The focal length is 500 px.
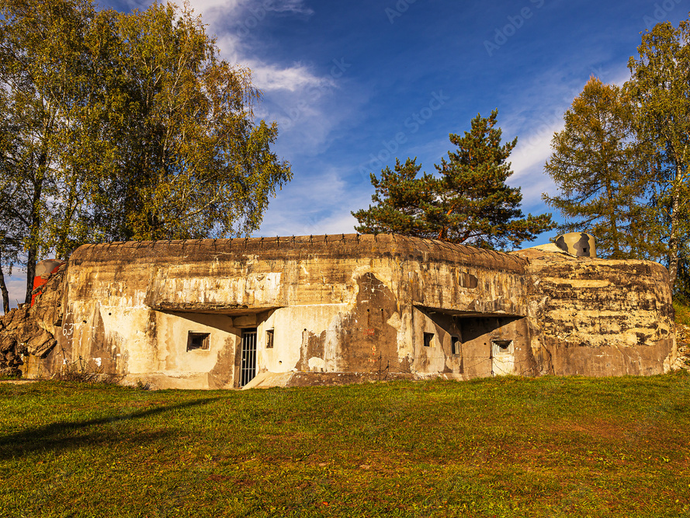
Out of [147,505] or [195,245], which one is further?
[195,245]

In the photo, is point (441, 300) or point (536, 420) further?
point (441, 300)

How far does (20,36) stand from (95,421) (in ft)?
56.5

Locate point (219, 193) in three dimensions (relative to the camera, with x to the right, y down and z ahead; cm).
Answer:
(-512, -266, 2046)

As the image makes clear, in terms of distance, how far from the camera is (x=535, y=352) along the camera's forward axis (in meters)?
14.9

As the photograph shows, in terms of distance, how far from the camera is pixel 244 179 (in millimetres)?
20826

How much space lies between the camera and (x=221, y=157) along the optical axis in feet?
69.0

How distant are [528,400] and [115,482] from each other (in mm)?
7860

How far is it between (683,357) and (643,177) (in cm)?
959

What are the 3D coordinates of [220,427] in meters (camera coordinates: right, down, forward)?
(-2.00, 2.71, 8.08)

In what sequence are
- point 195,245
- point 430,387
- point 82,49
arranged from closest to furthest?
point 430,387, point 195,245, point 82,49

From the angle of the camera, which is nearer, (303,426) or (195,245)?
(303,426)

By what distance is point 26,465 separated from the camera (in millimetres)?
6103

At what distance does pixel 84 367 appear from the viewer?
45.1 feet

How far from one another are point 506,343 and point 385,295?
479 cm

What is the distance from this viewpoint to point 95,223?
63.1ft

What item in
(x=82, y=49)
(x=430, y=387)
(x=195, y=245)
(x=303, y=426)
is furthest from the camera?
(x=82, y=49)

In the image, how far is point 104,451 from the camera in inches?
263

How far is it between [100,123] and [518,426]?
18.1 metres

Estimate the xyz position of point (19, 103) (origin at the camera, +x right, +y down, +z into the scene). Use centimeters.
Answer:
(-1167, -557, 1809)

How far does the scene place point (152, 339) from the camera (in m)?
13.8

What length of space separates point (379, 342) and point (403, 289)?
1.50 meters

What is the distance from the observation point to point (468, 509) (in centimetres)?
517
